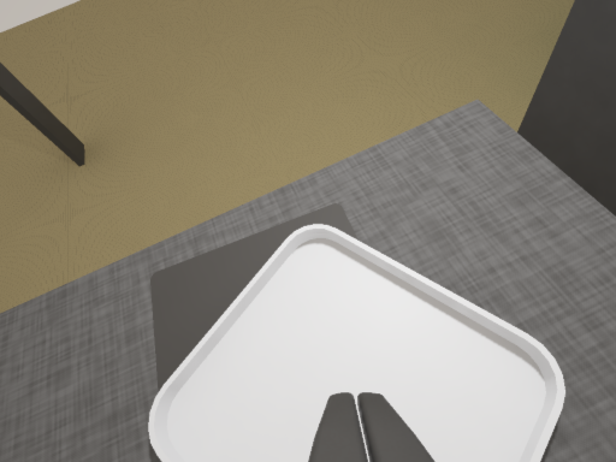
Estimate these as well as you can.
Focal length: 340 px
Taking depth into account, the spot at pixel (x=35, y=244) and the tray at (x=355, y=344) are 212 cm apart.
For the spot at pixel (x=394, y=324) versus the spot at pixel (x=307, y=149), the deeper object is the spot at pixel (x=307, y=149).
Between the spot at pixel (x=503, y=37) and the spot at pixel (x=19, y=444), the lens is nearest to the spot at pixel (x=19, y=444).
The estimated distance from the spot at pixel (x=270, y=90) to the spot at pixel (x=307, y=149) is 60 cm.
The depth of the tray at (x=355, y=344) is 38 cm.
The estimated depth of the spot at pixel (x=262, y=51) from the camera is 241 cm.
